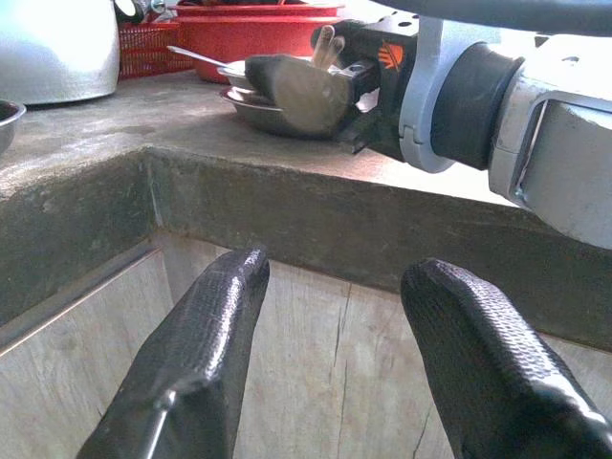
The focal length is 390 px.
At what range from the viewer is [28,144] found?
0.302m

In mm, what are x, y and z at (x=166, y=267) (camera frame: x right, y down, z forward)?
(-127, 36, 352)

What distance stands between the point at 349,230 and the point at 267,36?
39.3 cm

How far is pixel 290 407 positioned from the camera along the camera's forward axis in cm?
41.7

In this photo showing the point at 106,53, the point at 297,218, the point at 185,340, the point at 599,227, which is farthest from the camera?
the point at 106,53

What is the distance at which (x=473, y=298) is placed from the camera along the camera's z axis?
0.243 ft

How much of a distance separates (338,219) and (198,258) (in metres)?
0.149

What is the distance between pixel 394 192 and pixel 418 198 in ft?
0.046

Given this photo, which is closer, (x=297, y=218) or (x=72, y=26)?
(x=297, y=218)

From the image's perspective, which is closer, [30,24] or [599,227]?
[599,227]

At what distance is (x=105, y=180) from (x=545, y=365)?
0.935 ft

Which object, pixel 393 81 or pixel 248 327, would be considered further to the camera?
pixel 393 81

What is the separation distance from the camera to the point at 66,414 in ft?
0.953

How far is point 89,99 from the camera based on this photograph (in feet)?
1.566

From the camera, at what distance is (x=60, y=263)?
258 mm

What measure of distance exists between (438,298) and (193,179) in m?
0.241

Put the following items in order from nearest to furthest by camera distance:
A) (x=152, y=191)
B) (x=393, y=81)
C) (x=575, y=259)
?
(x=393, y=81) < (x=575, y=259) < (x=152, y=191)

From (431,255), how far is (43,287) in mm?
248

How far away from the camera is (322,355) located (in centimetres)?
35.4

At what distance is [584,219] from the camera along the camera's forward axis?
11.9cm

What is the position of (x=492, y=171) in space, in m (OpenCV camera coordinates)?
(0.072, -0.022, 0.149)

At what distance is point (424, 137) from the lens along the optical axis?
0.162 meters

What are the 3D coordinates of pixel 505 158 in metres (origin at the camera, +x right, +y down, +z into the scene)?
(0.072, -0.025, 0.140)
